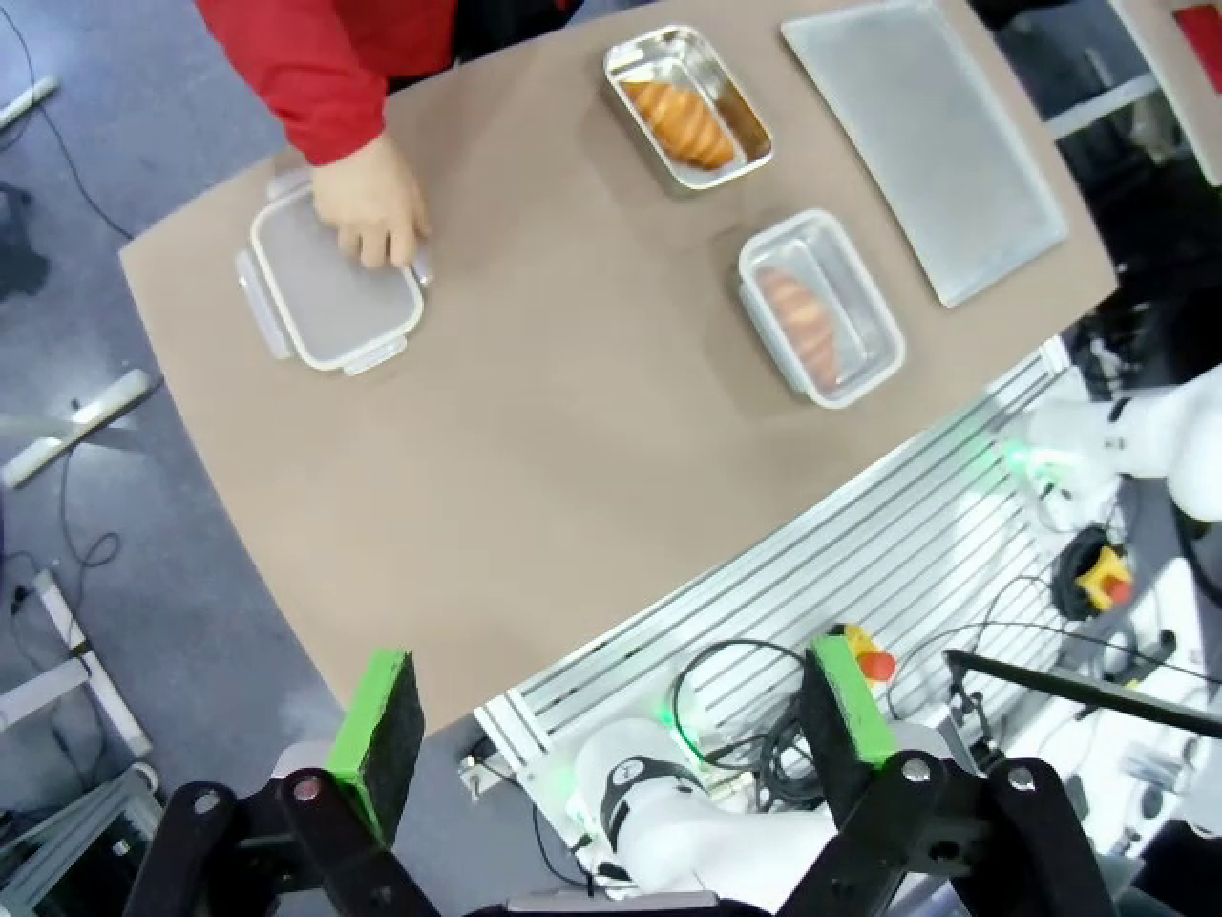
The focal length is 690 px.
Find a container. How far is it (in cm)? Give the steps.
Pixel: (869, 316)
Edges: (770, 228), (866, 393)
Size in the image = √((866 - 770)² + (393 - 228)²) = 191 px
True size ≈ 19.5 cm
Distance from the camera = focal length × true size / size in the image = 690 × 19.5 / 191 = 70.4 cm
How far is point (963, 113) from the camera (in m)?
0.782
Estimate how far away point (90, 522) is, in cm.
126.5
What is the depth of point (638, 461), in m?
0.683
